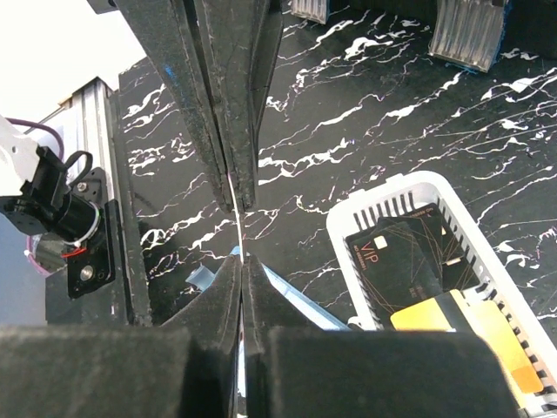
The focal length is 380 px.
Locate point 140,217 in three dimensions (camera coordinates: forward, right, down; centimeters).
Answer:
(48.7, -18.3, 1.1)

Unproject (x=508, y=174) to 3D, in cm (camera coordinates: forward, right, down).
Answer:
(35.4, 20.5, -3.1)

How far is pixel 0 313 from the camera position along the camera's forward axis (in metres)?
0.498

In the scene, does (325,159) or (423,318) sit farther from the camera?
(325,159)

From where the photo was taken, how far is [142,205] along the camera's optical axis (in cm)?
49.7

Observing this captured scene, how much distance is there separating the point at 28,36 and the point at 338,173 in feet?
1.805

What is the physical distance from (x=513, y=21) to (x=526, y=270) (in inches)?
9.74

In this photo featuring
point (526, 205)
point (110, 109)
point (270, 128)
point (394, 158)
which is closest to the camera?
point (526, 205)

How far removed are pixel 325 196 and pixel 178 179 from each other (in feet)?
0.666

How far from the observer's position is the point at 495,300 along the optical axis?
296 millimetres

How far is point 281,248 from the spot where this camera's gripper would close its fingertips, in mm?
250

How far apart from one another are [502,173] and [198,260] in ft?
1.030

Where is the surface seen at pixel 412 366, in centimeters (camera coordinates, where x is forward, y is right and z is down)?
(3.3, 1.1, 1.3)

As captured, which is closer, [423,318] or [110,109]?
[423,318]

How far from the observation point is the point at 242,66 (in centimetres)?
9.9

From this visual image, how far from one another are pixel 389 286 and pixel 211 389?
0.300 m

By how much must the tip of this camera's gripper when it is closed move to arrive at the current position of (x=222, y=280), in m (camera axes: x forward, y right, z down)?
(-0.037, -0.002, 0.001)

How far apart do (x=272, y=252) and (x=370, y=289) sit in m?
0.110

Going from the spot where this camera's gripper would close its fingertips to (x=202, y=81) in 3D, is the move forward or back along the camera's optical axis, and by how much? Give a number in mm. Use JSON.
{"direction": "back", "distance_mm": 48}

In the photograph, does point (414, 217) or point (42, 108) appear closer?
point (414, 217)

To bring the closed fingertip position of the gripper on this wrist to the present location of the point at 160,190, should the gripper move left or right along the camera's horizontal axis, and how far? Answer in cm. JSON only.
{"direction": "left", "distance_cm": 14.4}

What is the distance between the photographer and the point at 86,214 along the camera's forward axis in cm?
47.3

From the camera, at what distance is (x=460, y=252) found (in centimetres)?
32.2

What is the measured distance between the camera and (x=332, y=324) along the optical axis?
0.328 metres

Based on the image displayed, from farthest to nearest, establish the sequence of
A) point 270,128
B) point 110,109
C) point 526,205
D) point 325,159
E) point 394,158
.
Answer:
point 110,109 → point 270,128 → point 325,159 → point 394,158 → point 526,205

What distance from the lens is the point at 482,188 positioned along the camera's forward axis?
35.5 cm

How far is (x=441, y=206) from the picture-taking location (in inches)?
13.36
